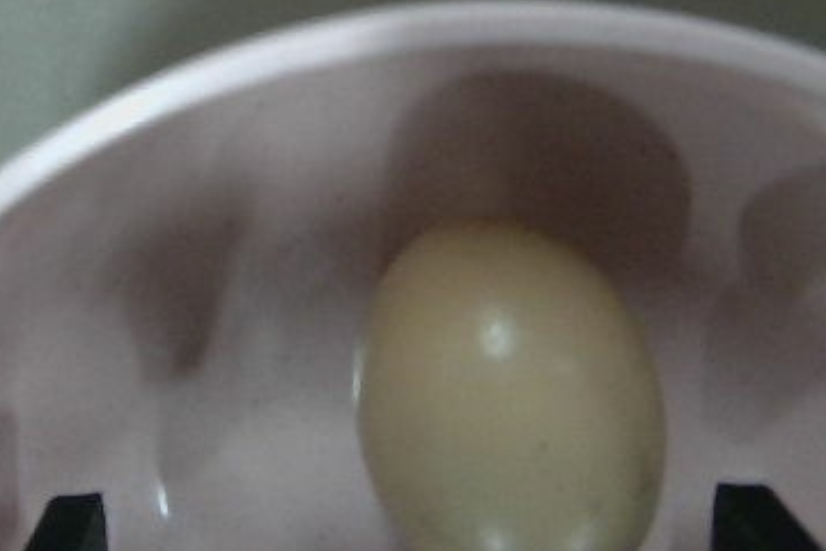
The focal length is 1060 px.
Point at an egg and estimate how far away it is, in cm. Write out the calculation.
Position in the image: (510, 418)
Edges: (356, 421), (664, 421)
Span in the image = 664 - 356 = 308 px
Real span: about 4.2 cm
Depth = focal length * real span / span in the image = 1060 * 4.2 / 308 = 14.5 cm
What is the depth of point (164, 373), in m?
0.164
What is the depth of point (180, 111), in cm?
14.3
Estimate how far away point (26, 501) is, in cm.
15.3
